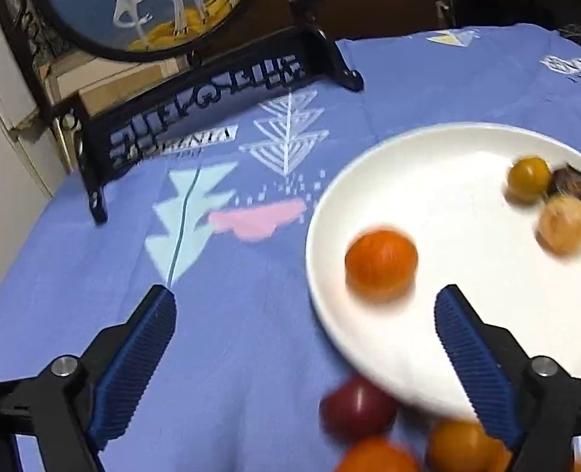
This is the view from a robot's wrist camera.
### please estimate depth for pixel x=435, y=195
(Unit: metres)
~0.291 metres

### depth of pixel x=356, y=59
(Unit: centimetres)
~55.2 centimetres

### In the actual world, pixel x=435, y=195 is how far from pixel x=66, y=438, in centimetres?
~29.6 centimetres

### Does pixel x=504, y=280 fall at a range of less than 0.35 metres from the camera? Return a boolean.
True

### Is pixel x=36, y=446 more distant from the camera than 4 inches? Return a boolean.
True

